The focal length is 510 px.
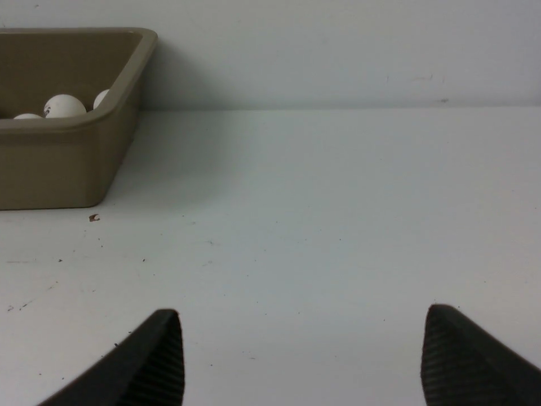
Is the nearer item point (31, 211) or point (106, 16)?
point (31, 211)

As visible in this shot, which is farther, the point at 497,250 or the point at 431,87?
the point at 431,87

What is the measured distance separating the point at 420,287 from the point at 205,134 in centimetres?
28.6

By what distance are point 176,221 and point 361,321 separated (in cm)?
17.2

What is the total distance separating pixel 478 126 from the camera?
545 millimetres

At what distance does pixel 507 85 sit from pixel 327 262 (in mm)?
357

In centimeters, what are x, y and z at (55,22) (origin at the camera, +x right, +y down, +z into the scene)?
(-22.2, -18.7, 54.3)

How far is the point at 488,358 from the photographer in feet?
0.29

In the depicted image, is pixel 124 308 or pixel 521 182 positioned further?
pixel 521 182

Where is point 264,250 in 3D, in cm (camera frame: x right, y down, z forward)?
(-0.5, 3.5, 38.3)

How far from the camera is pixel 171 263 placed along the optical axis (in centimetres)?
37.3

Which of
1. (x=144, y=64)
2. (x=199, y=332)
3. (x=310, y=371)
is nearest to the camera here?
(x=310, y=371)

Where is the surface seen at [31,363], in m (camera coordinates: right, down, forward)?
(-0.140, 0.094, 0.303)

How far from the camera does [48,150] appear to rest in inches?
14.85

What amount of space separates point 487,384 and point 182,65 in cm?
53.3

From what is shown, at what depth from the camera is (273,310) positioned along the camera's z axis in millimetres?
333

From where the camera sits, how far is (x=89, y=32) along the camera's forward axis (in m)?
0.53

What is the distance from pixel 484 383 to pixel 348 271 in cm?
27.8

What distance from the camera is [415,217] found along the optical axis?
1.353 ft

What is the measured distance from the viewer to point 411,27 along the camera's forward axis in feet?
1.78

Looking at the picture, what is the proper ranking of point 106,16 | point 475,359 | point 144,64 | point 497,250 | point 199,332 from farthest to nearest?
point 106,16 > point 144,64 > point 497,250 > point 199,332 > point 475,359

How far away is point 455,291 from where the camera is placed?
1.126 ft

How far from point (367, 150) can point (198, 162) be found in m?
0.17
